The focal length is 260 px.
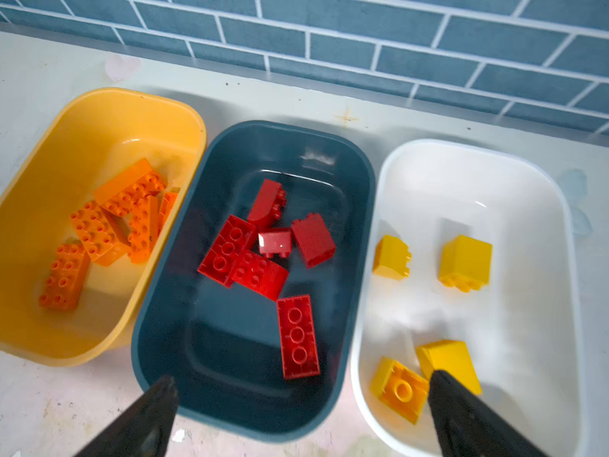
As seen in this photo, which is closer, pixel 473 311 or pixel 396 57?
pixel 473 311

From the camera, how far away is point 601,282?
27.7cm

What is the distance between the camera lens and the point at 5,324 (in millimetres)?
216

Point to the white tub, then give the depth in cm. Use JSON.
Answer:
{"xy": [522, 178], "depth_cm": 25.5}

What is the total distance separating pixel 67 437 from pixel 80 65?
1.469 feet

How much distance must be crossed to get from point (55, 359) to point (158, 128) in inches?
9.32

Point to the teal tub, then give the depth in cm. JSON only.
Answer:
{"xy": [324, 158], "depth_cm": 27.9}

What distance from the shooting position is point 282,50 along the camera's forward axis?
37.0 centimetres

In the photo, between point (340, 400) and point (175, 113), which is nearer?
point (340, 400)

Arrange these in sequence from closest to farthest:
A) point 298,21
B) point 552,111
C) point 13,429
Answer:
point 13,429 → point 298,21 → point 552,111

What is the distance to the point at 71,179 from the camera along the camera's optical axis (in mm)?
285

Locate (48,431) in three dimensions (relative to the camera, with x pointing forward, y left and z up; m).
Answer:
(0.228, 0.238, -0.176)

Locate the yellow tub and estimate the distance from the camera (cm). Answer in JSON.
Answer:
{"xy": [8, 316], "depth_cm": 22.7}

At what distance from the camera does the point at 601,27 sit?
0.873 feet

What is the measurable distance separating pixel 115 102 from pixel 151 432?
32.2 cm

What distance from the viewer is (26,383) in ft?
0.79

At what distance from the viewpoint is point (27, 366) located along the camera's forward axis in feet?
0.81

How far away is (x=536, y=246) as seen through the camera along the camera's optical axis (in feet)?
0.81

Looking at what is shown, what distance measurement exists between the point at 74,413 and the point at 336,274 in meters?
0.28

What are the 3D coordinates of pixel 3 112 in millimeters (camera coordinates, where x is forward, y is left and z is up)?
(352, 414, 149)
